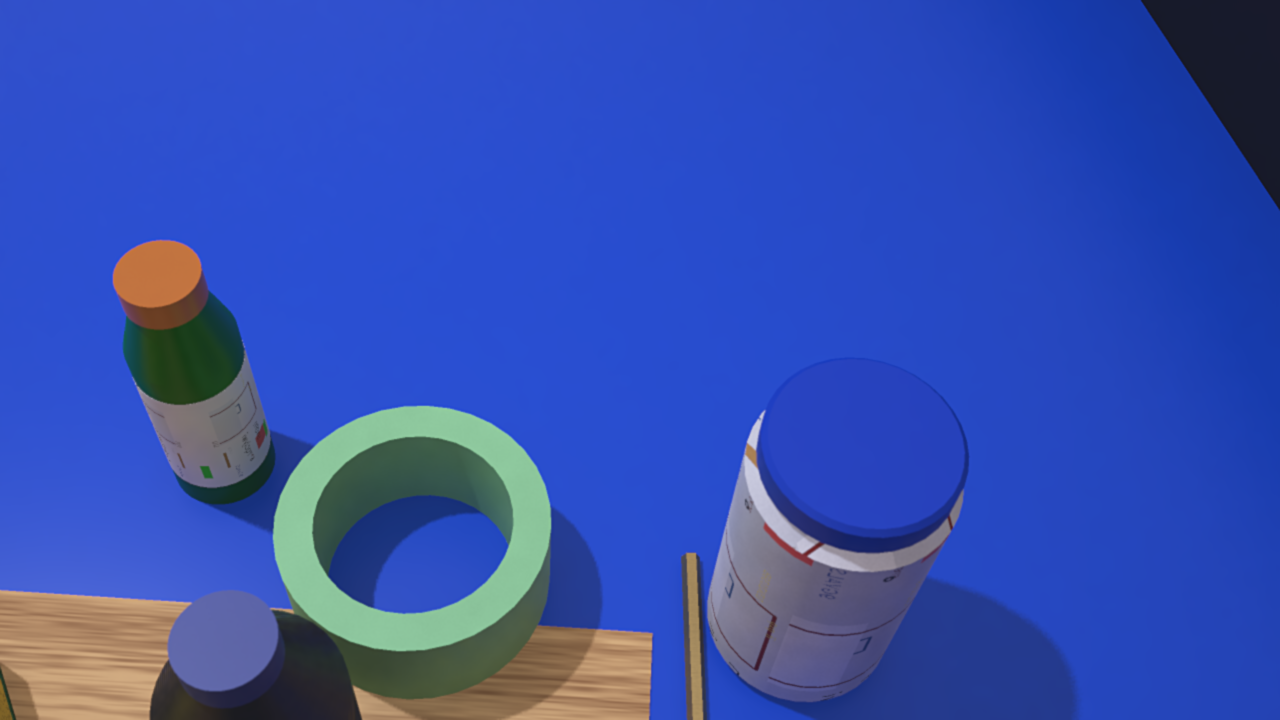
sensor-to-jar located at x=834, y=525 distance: 42 centimetres.
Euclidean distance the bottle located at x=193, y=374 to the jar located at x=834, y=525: 24 centimetres.
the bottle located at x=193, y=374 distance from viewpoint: 49 centimetres.
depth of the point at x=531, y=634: 54 centimetres.
